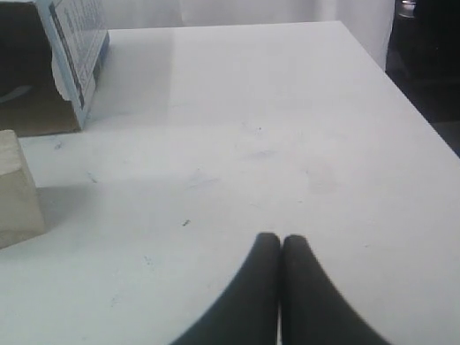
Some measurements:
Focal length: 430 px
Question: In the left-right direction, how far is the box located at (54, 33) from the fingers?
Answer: Looks like 20.1 cm to the left.

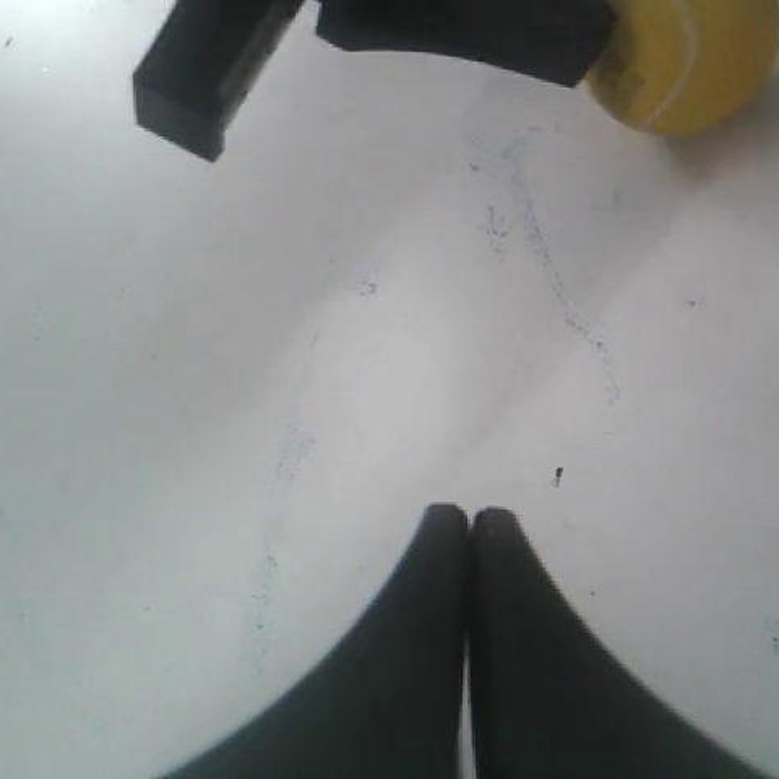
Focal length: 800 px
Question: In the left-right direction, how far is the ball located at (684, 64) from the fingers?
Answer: Looks like 6.1 cm to the right.

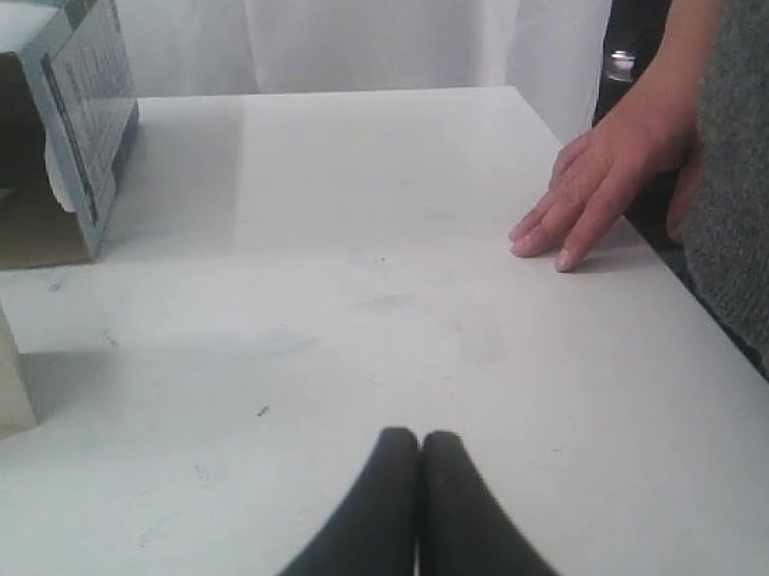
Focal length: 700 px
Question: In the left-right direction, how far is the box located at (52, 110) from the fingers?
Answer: Looks like 20.1 cm to the left.

